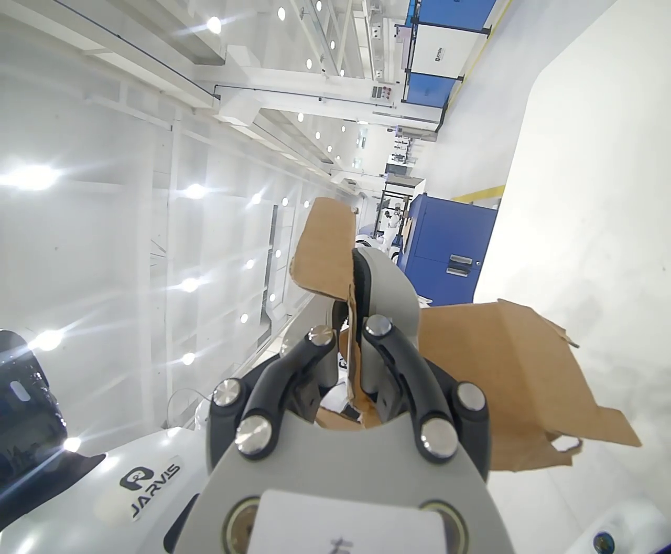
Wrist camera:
Report the depth value at pixel x=223, y=281. (in m) A rough figure will do.
Answer: About 4.6 m
What is the direct line distance between pixel x=405, y=426 and pixel x=223, y=281, in m? A rough figure will do.
Answer: About 5.0 m
Depth ordering question: pixel x=164, y=276 in front of pixel x=405, y=426 relative to the camera? Yes or no?
Answer: No
From this vantage point, how far off is pixel x=613, y=109, in m? A rough figure will do.
Answer: About 0.3 m
